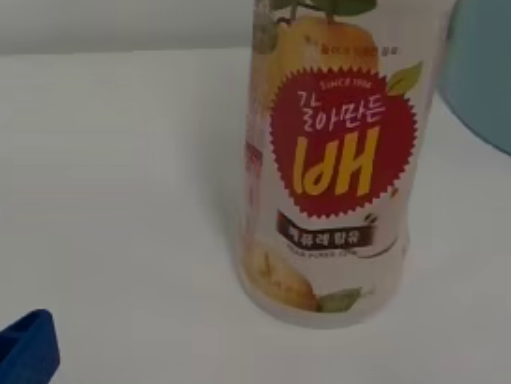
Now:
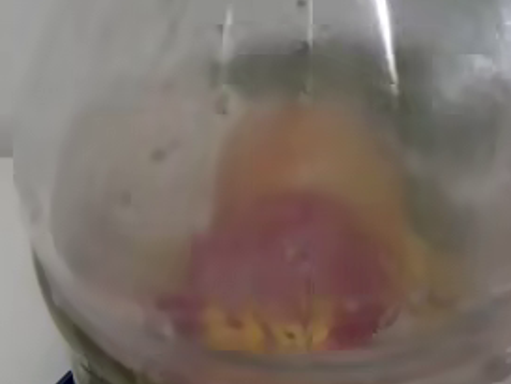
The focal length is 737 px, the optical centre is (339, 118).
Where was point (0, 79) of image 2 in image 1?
out of view
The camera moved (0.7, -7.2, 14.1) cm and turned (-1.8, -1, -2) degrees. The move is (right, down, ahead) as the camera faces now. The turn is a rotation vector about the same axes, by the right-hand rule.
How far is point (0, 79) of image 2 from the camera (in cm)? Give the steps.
Same point in image 1: out of view, so can't triangulate
Estimated depth: about 28.6 cm
